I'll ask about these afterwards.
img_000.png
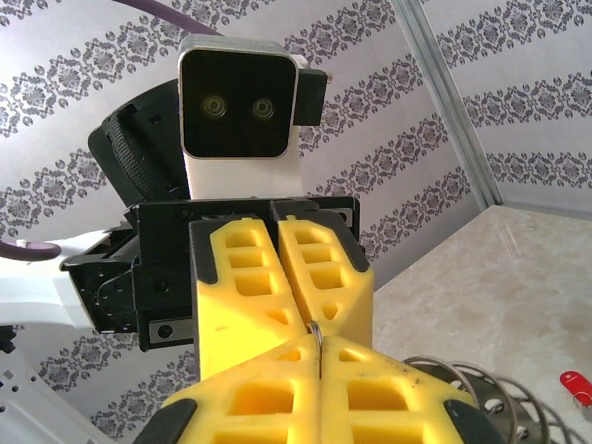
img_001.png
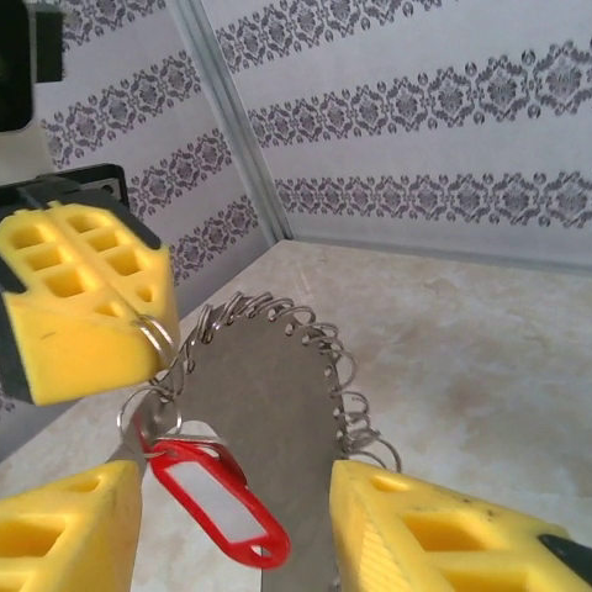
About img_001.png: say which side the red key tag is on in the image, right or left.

left

